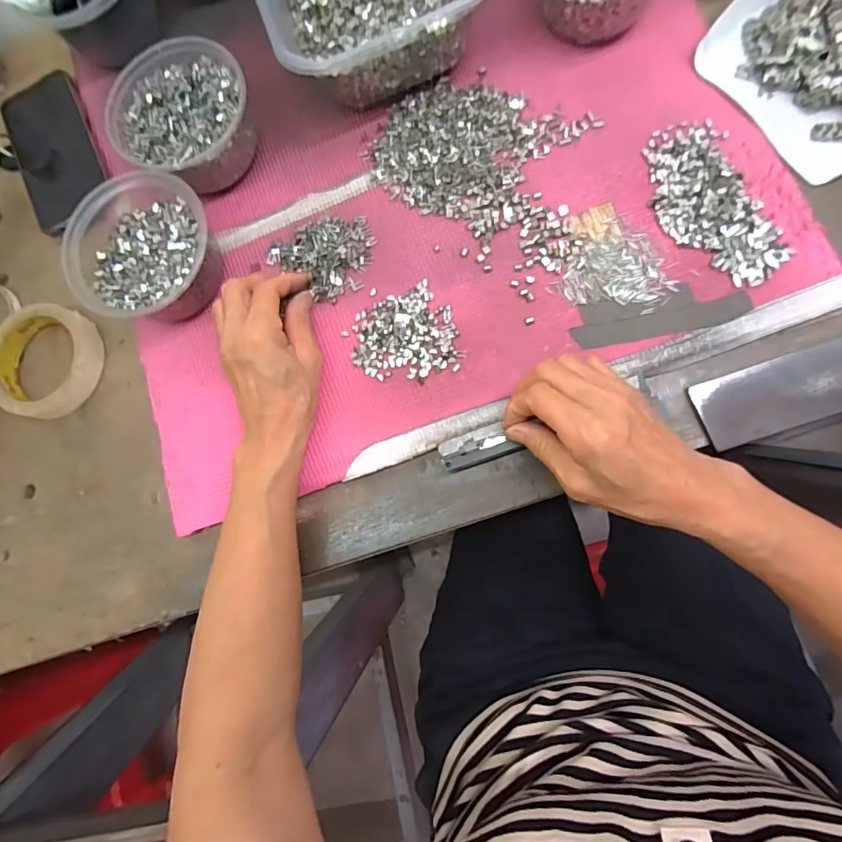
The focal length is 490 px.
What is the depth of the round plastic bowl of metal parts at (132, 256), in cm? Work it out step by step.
Opposite edges: (61, 254), (222, 255)
Actual size ~ 13.2 cm
Apparent size = sqrt((222 - 61)**2 + (255 - 254)**2) = 161 px
Depth = focal length * actual size / apparent size = 490 * 13.2 / 161 = 40.2 cm
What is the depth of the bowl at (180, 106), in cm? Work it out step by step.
Opposite edges: (196, 35), (197, 194)
Actual size ~ 13.3 cm
Apparent size = sqrt((197 - 196)**2 + (194 - 35)**2) = 159 px
Depth = focal length * actual size / apparent size = 490 * 13.3 / 159 = 41.0 cm
